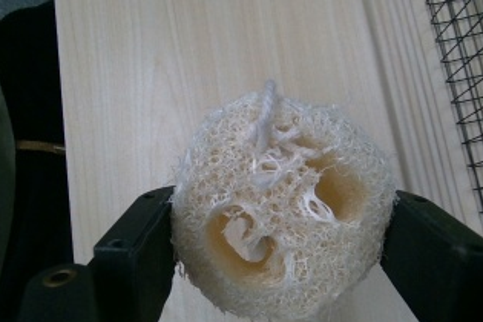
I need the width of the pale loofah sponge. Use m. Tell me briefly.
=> Maybe 0.049 meters.
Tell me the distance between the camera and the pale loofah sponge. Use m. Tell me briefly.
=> 0.073 meters from the camera.
